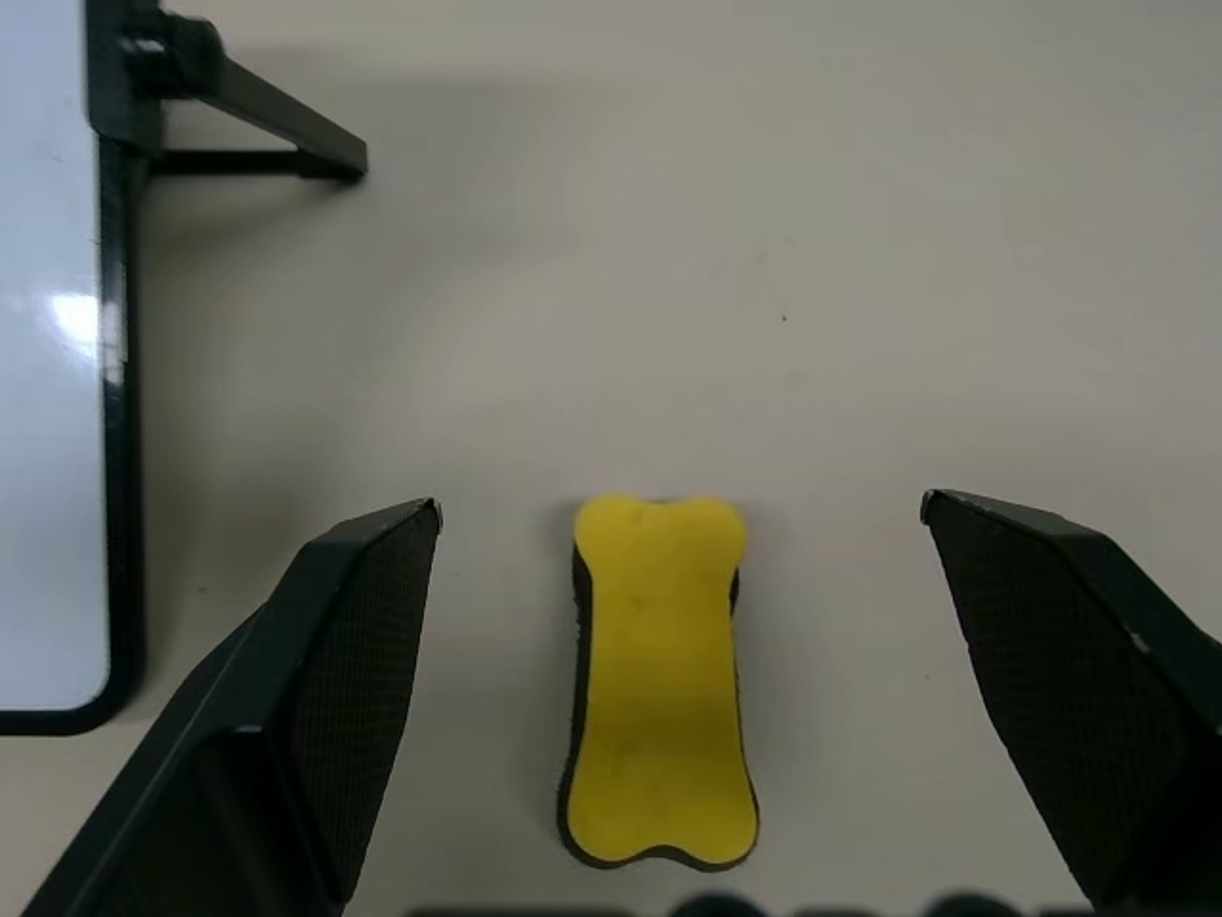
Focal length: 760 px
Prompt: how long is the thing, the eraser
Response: 64 millimeters

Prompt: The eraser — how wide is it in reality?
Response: 30 millimeters

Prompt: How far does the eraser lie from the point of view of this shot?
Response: 139 millimeters

